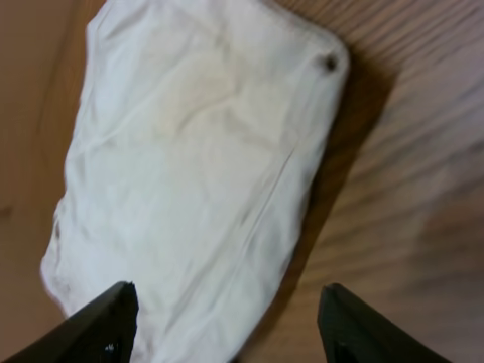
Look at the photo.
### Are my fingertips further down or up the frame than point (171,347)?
up

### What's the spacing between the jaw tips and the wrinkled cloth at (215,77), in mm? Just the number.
132

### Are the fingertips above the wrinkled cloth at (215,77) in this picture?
no

